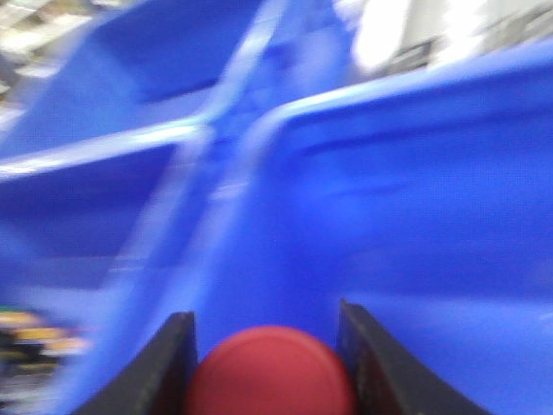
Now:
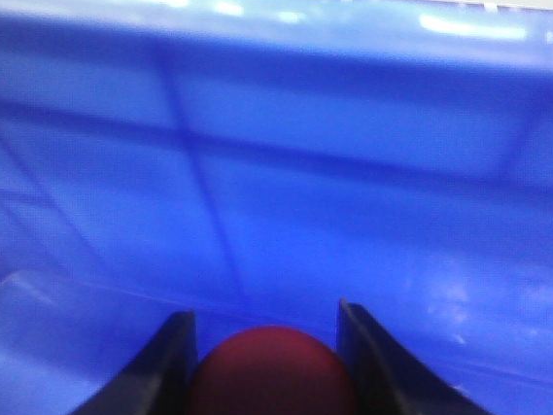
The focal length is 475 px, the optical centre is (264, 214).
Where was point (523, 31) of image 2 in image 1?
out of view
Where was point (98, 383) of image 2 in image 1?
[433, 299]
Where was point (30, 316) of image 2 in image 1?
[375, 274]
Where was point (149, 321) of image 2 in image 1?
[452, 261]
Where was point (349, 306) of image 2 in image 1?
on the gripper
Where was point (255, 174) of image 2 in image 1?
[527, 131]
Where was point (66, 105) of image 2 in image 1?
[429, 126]
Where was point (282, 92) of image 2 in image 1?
[541, 87]
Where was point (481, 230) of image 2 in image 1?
out of view
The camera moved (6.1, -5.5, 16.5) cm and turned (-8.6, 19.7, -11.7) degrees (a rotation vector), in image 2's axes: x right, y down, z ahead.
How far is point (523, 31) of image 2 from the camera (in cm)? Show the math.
Match in image 1: out of view, so can't triangulate
Depth by eye: about 7.8 cm
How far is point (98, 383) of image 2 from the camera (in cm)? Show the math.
Match in image 1: (433, 299)
Lens distortion: small
Without the rotation = (433, 299) rotated by (8.6, -19.7, 11.7) degrees = (250, 238)
Shift in x = 250 - 98 = 152 px
Pixels from centre = 250 - 264 = -14 px
Depth = (focal length * move right - pixels from centre * move ahead) / shift = (475 * 6.1 - (-14) * 16.5) / 152 = (2897.5 - (-231)) / 152 = 3128.5 / 152 = 20.6 cm
